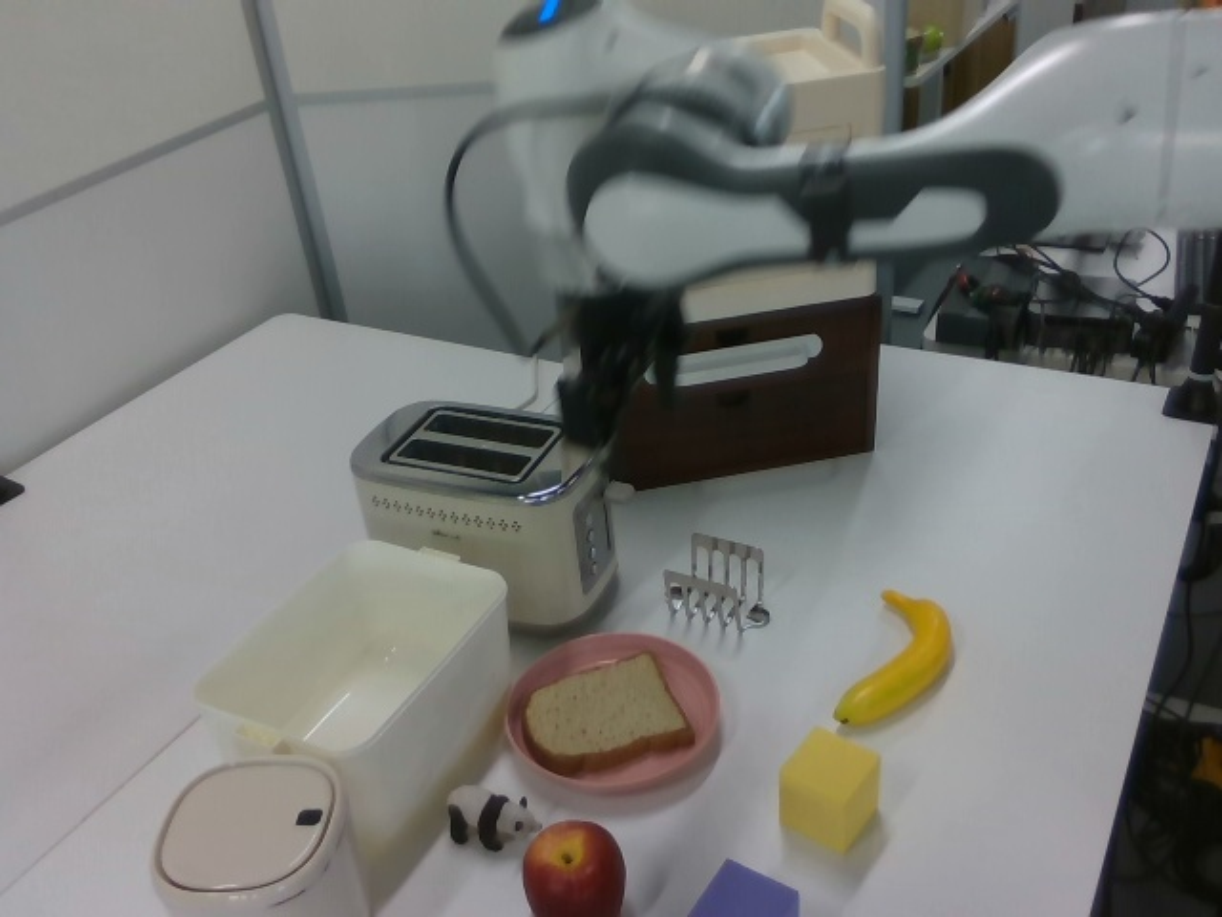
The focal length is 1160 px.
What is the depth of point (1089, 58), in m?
0.58
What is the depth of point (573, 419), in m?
0.84
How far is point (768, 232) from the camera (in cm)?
61.7
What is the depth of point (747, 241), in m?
0.62
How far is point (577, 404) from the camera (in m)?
0.83
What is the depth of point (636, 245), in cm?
63.3
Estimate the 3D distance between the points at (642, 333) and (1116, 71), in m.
0.35
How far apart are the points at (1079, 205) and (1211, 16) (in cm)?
10.7
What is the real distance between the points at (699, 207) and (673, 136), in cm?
4.1
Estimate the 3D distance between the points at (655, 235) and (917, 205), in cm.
13.6
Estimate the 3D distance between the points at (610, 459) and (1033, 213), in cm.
38.8
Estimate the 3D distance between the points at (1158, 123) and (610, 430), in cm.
42.3
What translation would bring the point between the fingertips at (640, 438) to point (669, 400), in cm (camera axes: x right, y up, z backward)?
2.4, 3.1, -1.9
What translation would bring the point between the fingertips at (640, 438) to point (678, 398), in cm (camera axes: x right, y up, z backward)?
3.1, 3.3, -1.3
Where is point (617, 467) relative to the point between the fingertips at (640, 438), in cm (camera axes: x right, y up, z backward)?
-1.8, -2.3, 4.0
